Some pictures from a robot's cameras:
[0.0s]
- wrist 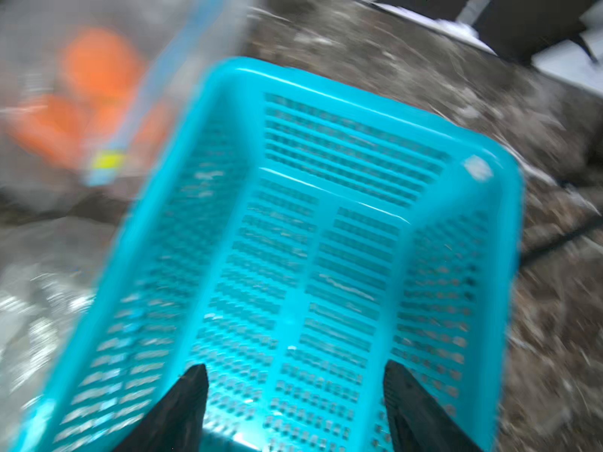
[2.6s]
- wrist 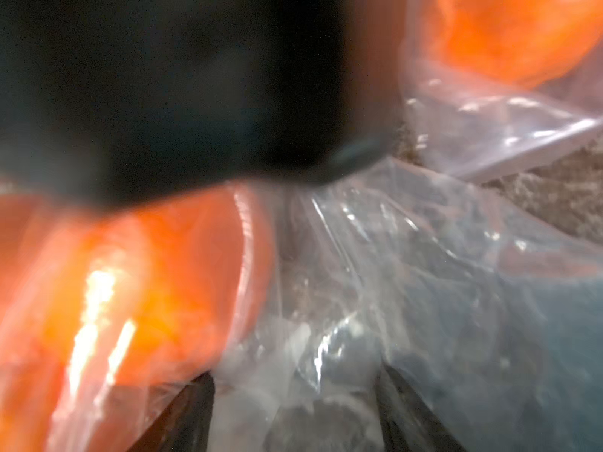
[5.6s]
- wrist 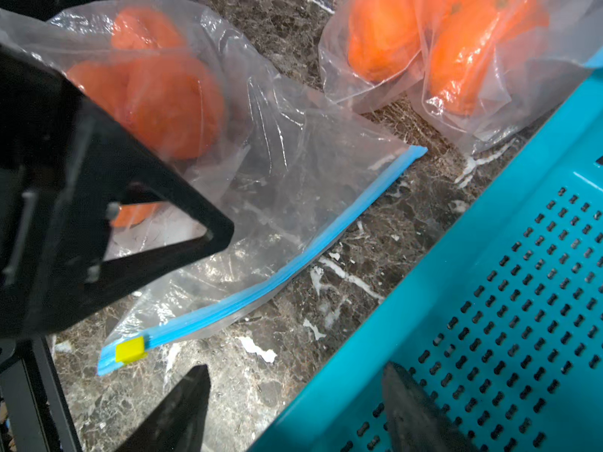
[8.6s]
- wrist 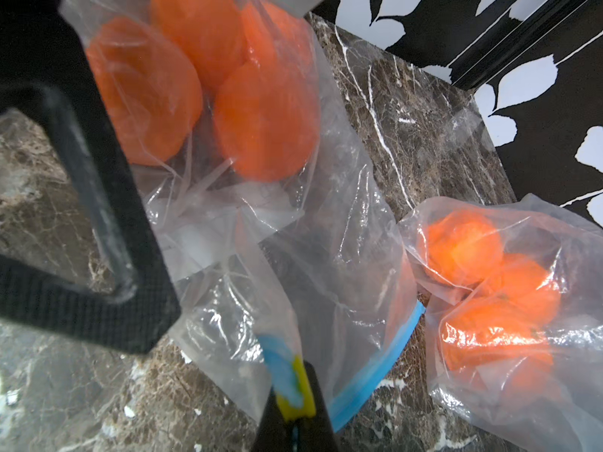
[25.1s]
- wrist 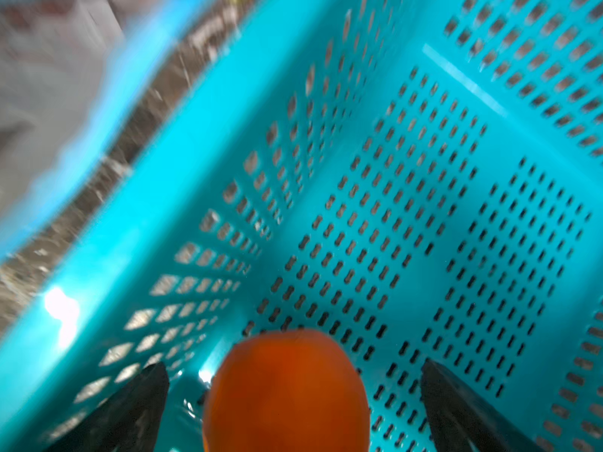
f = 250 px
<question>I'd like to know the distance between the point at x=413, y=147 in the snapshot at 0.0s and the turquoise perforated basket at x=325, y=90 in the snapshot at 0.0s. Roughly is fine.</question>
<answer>9 centimeters.</answer>
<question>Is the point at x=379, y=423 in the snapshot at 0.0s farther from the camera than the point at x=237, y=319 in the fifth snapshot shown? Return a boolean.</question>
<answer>True</answer>
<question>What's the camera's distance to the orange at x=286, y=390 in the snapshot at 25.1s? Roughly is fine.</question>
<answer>9 centimeters.</answer>
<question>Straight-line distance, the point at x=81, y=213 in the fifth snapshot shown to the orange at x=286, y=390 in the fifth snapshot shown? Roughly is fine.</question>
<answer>15 centimeters.</answer>
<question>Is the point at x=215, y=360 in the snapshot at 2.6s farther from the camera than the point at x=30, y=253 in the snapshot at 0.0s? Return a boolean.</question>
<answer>False</answer>
